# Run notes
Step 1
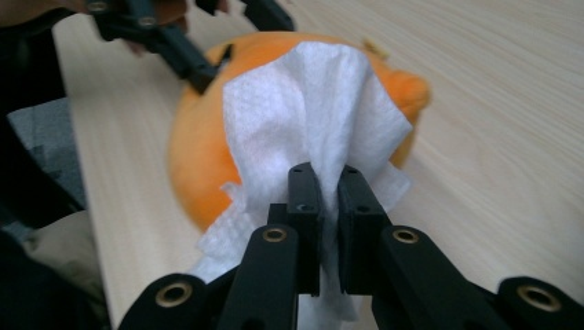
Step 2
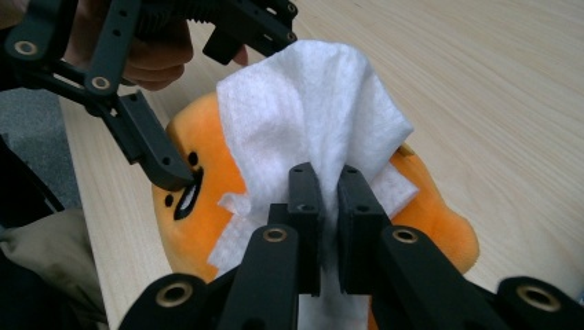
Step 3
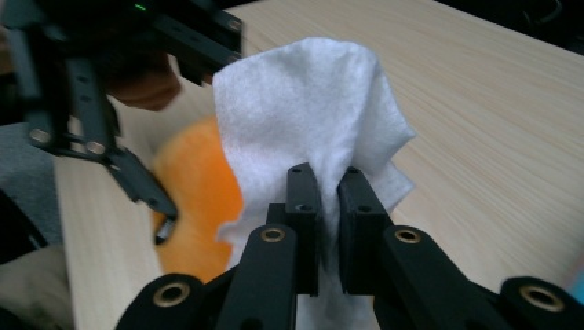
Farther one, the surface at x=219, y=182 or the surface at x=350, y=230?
The surface at x=219, y=182.

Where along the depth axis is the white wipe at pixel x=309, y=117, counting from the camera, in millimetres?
97 mm.

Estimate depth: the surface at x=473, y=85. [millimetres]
345 mm.

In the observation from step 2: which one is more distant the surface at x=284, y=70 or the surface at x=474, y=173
The surface at x=474, y=173.

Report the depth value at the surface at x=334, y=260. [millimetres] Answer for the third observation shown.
87 mm.

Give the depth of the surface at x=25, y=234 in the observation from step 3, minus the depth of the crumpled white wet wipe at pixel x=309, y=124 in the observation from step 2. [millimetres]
320 mm.

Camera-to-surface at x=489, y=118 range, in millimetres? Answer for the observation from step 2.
250 mm.

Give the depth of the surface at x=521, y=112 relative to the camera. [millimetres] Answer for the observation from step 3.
311 mm.

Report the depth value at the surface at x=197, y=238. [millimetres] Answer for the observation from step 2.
107 mm.

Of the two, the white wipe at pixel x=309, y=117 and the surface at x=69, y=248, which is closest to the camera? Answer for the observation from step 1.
The white wipe at pixel x=309, y=117.

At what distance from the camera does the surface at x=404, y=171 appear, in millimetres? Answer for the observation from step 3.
261 mm.

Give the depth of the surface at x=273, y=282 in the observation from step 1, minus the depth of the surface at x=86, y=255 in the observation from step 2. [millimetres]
-230 mm.

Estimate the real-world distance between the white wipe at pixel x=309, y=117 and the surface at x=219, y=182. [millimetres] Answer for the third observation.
45 mm.

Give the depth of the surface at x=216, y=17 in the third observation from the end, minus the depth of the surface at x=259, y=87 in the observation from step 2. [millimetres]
239 mm.

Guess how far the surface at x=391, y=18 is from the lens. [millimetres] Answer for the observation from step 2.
348 mm.

